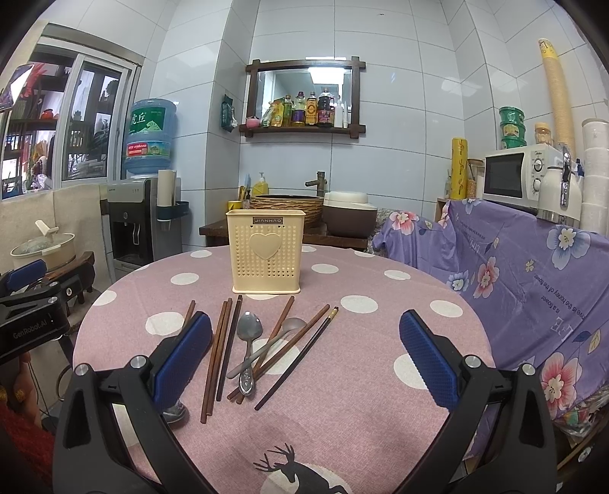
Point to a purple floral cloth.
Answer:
[533,274]

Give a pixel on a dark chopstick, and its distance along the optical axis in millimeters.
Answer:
[299,359], 265 millimeters

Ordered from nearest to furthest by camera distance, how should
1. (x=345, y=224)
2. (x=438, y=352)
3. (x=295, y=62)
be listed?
(x=438, y=352), (x=345, y=224), (x=295, y=62)

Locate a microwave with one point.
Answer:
(522, 177)

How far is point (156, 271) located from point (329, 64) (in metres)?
1.47

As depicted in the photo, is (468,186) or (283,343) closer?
(283,343)

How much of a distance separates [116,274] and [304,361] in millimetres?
1251

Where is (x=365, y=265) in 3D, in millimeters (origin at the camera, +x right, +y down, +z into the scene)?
(169, 55, 632)

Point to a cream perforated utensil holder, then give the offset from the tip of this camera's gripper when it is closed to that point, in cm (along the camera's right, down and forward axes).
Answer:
(265, 253), offset (-7.2, -2.3, 29.4)

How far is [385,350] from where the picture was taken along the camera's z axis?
28.3 centimetres

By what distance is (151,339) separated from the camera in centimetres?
26.2

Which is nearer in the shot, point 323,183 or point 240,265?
point 240,265

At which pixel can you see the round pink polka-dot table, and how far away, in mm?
(343, 410), 187 mm

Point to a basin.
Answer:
[289, 205]

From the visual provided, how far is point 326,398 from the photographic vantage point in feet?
0.67

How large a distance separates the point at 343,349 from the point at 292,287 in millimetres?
190

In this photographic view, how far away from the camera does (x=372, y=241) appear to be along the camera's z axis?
970 mm

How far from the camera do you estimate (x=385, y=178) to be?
1.33 meters

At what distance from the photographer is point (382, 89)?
117.6 centimetres

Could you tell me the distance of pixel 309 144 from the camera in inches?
52.87

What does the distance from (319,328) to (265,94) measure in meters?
1.52

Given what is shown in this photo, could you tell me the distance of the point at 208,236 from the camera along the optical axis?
3.762ft

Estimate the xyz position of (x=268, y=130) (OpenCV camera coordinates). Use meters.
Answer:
(-0.220, -0.705, 1.299)
